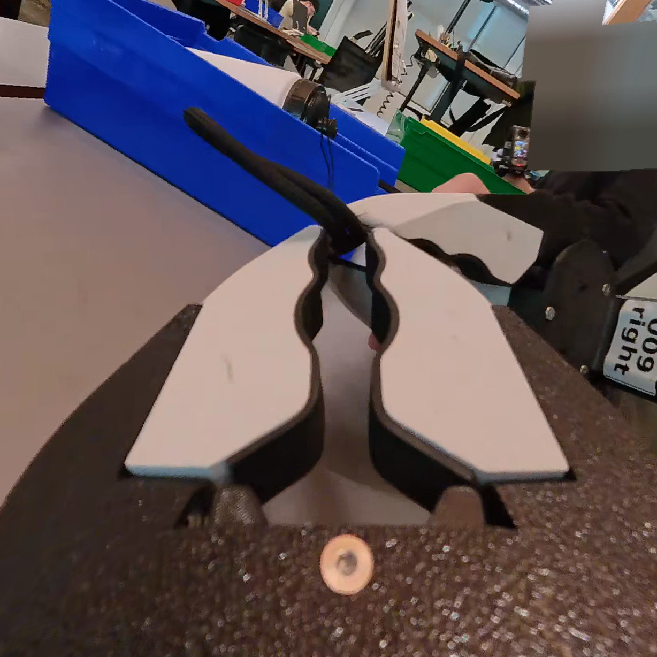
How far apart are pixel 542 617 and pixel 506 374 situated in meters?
0.038

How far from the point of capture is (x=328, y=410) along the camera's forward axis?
0.243 metres

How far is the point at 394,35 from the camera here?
38.67 inches

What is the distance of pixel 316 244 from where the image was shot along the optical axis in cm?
11.3

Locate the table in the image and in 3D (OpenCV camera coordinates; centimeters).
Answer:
[3,255], at (-15.5, -3.7, 21.2)

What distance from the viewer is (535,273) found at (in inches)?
7.07

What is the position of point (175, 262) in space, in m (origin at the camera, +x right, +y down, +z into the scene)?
(-0.095, -0.044, 0.274)

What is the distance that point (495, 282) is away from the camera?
0.170m

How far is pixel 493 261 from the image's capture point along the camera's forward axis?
0.165 meters

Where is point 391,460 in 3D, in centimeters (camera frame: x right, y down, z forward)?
(1.1, 2.1, 7.7)

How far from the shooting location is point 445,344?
8.4 cm

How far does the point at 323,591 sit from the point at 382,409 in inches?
1.14

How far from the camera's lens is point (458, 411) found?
2.86 inches
